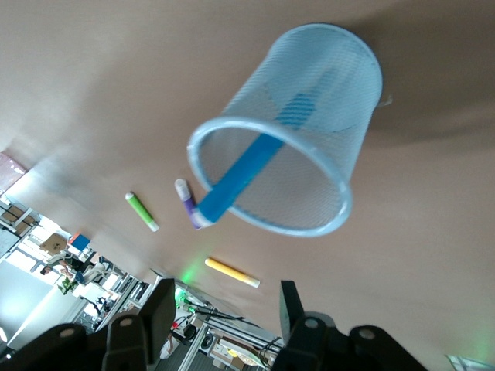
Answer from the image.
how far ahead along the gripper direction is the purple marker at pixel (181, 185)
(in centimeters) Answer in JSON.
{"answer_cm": 26.5}
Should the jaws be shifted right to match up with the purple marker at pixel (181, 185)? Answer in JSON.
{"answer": false}
